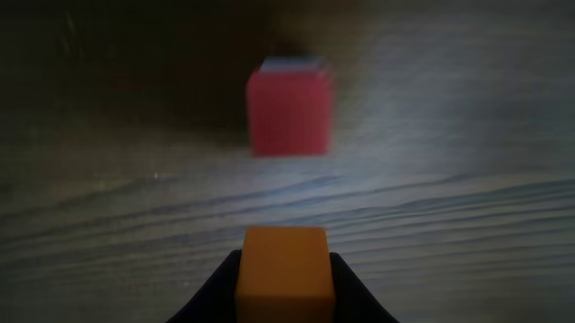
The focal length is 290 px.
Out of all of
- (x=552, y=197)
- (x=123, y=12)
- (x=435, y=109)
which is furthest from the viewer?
(x=552, y=197)

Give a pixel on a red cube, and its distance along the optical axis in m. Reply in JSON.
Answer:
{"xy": [288, 110], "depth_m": 0.092}

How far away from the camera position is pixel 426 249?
186mm

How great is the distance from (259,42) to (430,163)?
110 mm

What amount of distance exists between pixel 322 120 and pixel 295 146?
12 mm

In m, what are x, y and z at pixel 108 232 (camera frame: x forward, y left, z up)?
(0.175, 0.109, -0.043)

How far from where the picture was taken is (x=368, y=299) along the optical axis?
64 mm

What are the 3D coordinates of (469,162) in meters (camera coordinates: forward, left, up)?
(0.162, -0.099, -0.001)

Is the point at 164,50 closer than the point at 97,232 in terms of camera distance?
Yes

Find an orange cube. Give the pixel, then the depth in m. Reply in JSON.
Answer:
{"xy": [285, 256], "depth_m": 0.083}

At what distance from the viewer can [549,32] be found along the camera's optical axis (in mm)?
135

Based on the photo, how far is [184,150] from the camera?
0.154 meters

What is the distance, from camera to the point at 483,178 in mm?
166

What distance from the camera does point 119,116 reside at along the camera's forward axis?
0.477 feet

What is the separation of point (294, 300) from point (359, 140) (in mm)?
101

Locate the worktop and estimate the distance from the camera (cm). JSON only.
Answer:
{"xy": [468, 205], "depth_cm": 17.3}

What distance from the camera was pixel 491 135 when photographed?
15.5cm

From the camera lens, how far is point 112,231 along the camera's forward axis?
0.175 m

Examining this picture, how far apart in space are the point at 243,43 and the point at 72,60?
3.16 inches

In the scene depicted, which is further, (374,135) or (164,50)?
(374,135)
